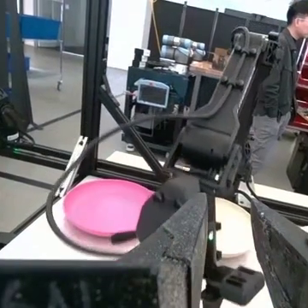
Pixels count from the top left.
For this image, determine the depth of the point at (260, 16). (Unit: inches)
160.1 in
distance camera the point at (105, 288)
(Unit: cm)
3.8 cm
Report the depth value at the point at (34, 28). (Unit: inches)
161.5 in
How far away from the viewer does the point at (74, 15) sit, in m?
5.080 m
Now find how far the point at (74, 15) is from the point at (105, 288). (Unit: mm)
5747 mm
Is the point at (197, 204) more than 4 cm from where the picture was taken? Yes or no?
Yes
